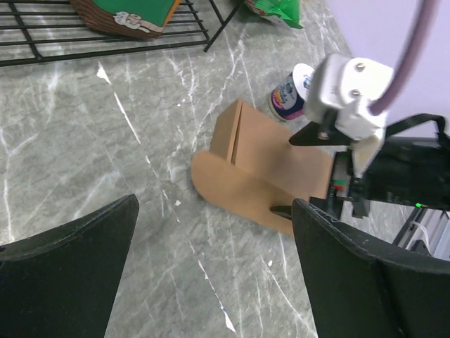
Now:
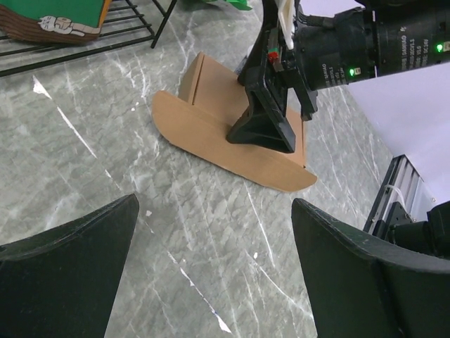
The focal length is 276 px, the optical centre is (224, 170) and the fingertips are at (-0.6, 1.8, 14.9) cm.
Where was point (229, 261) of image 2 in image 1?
[244, 263]
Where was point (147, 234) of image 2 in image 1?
[173, 222]
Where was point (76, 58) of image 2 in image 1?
[137, 51]
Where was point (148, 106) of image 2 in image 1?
[193, 104]
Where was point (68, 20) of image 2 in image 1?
[139, 17]
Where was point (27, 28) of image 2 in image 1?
[102, 20]
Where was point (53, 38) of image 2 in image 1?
[121, 31]
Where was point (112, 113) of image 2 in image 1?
[160, 105]
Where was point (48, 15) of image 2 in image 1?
[123, 11]
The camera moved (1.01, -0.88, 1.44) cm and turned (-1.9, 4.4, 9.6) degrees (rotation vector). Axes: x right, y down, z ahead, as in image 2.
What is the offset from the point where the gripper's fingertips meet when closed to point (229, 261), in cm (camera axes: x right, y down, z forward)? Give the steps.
Same point in image 1: (244, 263)
Lens distortion: small
Without the rotation = (244, 263) rotated by (1.9, -4.4, -9.6) degrees = (237, 250)
Disparity in y = 250 - 261 = -11 px
Pixels from centre = 250 - 170 = 80 px
Depth = (focal length × move down - pixels from centre × move ahead) / disparity = (276 × (-0.88) - 80 × 1.44) / (-11) = (-242.88 - 115.2) / (-11) = -358.08 / (-11) = 32.6 cm
Right of the camera = (x - centre x) × depth / focal length = (229 - 224) × 32.6 / 276 = 0.6 cm
Down from the camera = (y - centre y) × depth / focal length = (261 - 170) × 32.6 / 276 = 10.7 cm
From the fingertips = (right, down, depth) - fingertips = (0.6, 10.7, 32.6) - (-0.6, 1.8, 14.9) = (1.2, 8.9, 17.7) cm
Between the fingers? no
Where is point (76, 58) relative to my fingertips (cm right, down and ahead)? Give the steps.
Same point in image 1: (137, 51)
Lens distortion: small, but the point shifts too little to triangulate reliably
Estimated depth ≈ 28.9 cm
Right of the camera ≈ -15.7 cm
Down from the camera ≈ -11.9 cm
From the fingertips = (right, down, depth) - fingertips = (-15.7, -11.9, 28.9) - (-0.6, 1.8, 14.9) = (-15.1, -13.7, 14.0) cm
Between the fingers? no
